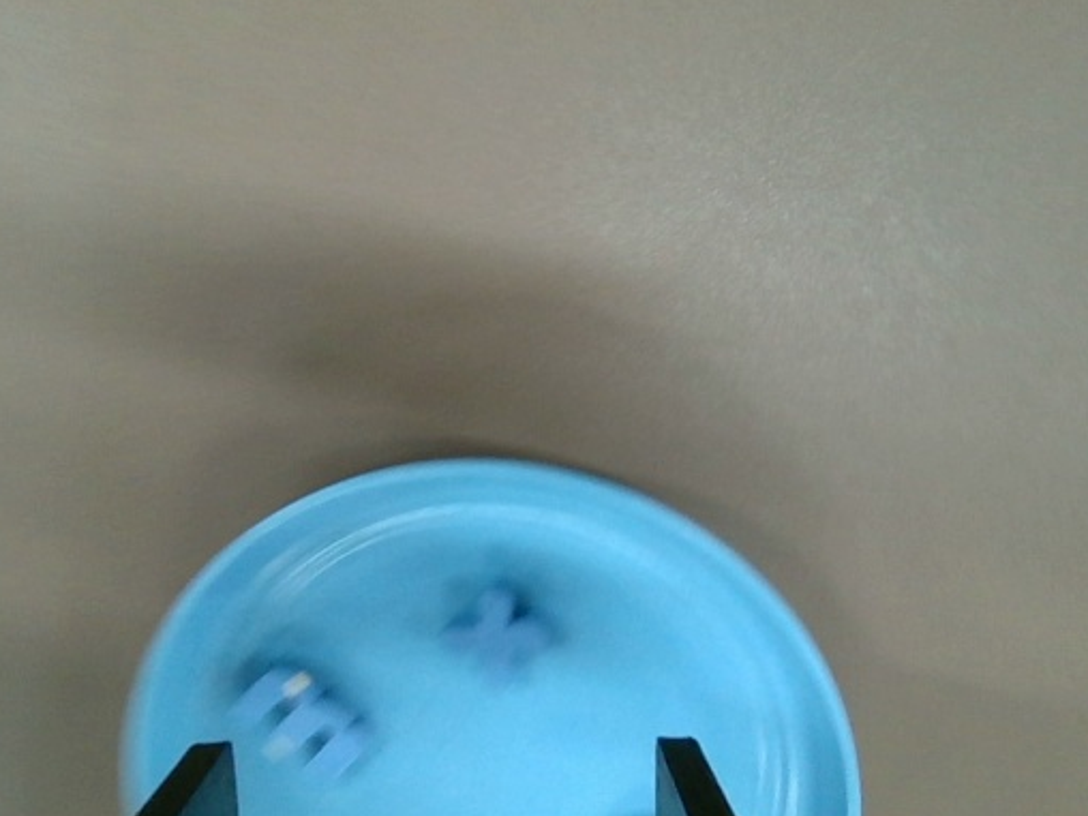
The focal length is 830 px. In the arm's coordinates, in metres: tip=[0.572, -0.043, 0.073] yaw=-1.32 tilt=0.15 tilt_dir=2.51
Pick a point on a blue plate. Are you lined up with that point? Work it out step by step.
Blue plate: at (444, 658)
Going straight down, the gripper lands at: (487, 623)
Error right in the image ≈ -0.013 m
Error up in the image ≈ -0.011 m
Image right, in the arm's axes = (cos(yaw), sin(yaw)) = (cos(-1.32), sin(-1.32)) = (0.248, -0.969)
Image up, in the arm's axes = (-sin(yaw), cos(yaw)) = (0.969, 0.248)
Move = error right × image right + error up × image up = -0.013 × (0.248, -0.969) + (-0.011) × (0.969, 0.248) = (-0.014, 0.010) m
Target = tip + move = (0.572, -0.043) + (-0.014, 0.010) = (0.558, -0.033) m
Length of the move = √((-0.014)² + 0.010²) = 0.017 m
Lined up (within 0.02 m)? 0.017 < 0.02, so yes
